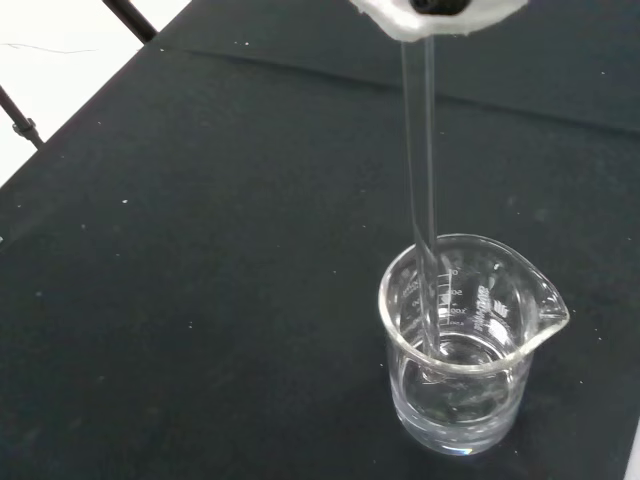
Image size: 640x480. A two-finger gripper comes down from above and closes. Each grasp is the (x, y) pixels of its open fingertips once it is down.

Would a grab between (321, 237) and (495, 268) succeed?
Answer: No

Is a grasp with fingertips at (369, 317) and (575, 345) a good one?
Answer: Yes

